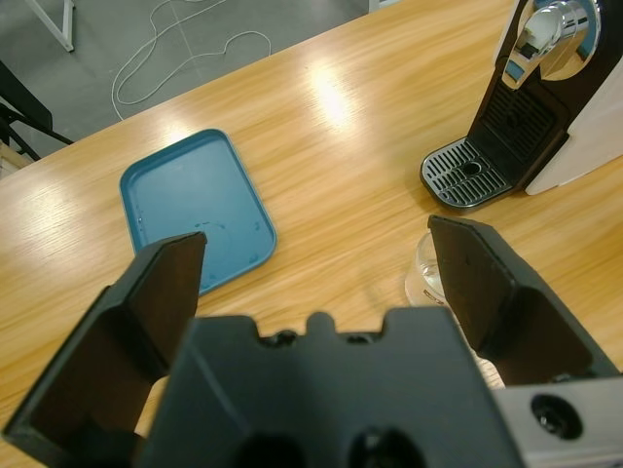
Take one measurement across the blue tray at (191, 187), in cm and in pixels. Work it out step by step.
True size ≈ 17.0 cm
Opposite edges: (133, 246), (252, 186)
Apparent size = sqrt((252 - 133)^2 + (246 - 186)^2) = 133 px
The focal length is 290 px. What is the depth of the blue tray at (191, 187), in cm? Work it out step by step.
Depth = focal length * true size / apparent size = 290 * 17.0 / 133 = 37.1 cm
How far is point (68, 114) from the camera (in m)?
1.708
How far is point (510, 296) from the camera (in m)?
0.073
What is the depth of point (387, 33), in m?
0.470
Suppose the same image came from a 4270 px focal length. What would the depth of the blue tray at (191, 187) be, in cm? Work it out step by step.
Depth = focal length * true size / apparent size = 4270 * 17.0 / 133 = 545.8 cm
